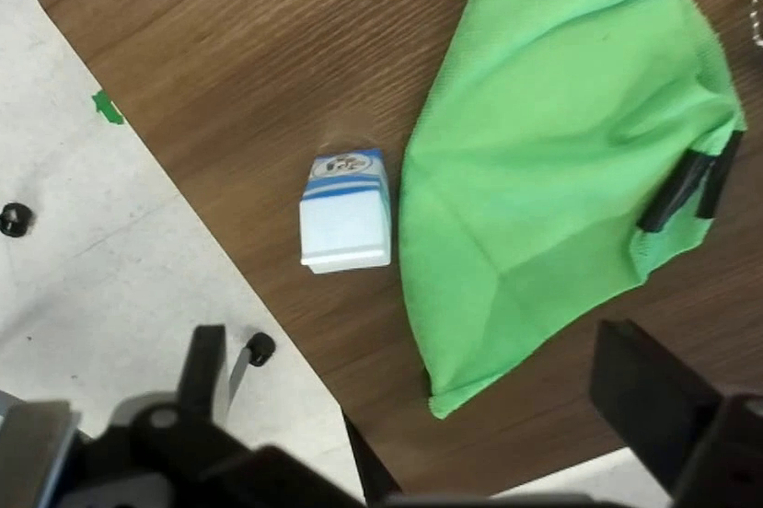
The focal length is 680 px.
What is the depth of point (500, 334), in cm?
38.3
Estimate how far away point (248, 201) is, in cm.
40.4
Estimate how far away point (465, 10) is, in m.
0.34
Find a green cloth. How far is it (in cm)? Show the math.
Position in the image: (566, 136)
Edges: (417, 122), (703, 240)
Apparent span = √((703 − 417)² + (240 − 122)²) = 309 px
Real span ≈ 16.2 cm
Depth = focal length × real span / apparent span = 680 × 16.2 / 309 = 35.7 cm
